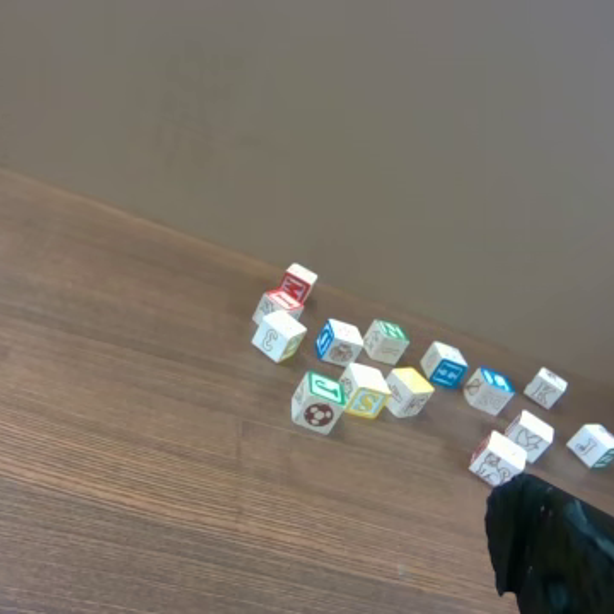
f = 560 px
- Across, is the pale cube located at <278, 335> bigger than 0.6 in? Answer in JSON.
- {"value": true}
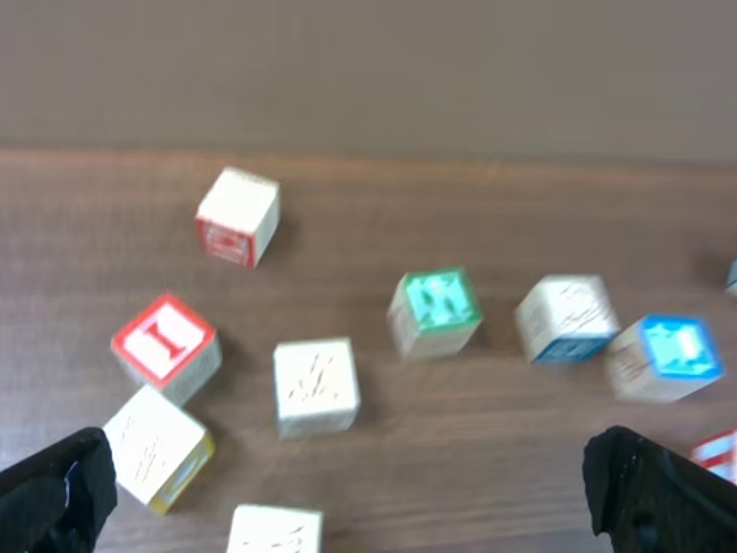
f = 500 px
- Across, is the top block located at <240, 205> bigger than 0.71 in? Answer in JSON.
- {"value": true}
